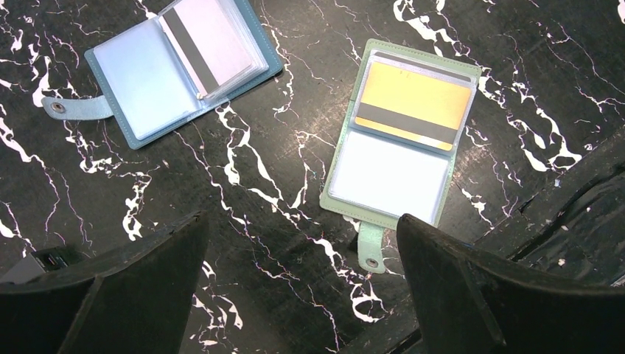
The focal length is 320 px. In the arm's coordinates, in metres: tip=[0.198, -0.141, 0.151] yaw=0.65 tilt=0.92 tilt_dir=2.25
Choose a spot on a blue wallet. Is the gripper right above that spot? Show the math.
Blue wallet: pixel (177, 70)
Where the gripper would land: (309, 206)
Offset right in the picture ≈ -0.120 m
Offset up in the picture ≈ 0.123 m
Picture right, in the arm's axes = (cos(yaw), sin(yaw)) = (cos(0.65), sin(0.65)) = (0.796, 0.605)
Picture up, in the arm's axes = (-sin(yaw), cos(yaw)) = (-0.605, 0.796)
Move = offset right · picture right + offset up · picture up = -0.120 · (0.796, 0.605) + 0.123 · (-0.605, 0.796) = (-0.170, 0.025) m
Goal = tip + move = (0.198, -0.141) + (-0.170, 0.025) = (0.028, -0.116) m
Length of the move = √((-0.170)² + 0.025²) = 0.172 m
Lined up (within 0.02 m)? 0.172 ≥ 0.02, so no
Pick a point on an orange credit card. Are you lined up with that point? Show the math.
Orange credit card: pixel (413, 107)
Where the gripper would land: (309, 206)
Offset right in the picture ≈ 0.089 m
Offset up in the picture ≈ 0.084 m
Picture right, in the arm's axes = (cos(yaw), sin(yaw)) = (cos(0.65), sin(0.65)) = (0.796, 0.605)
Picture up, in the arm's axes = (-sin(yaw), cos(yaw)) = (-0.605, 0.796)
Move = offset right · picture right + offset up · picture up = 0.089 · (0.796, 0.605) + 0.084 · (-0.605, 0.796) = (0.020, 0.121) m
Goal = tip + move = (0.198, -0.141) + (0.020, 0.121) = (0.218, -0.020) m
Length of the move = √(0.020² + 0.121²) = 0.123 m
Lined up (within 0.02 m)? 0.123 ≥ 0.02, so no
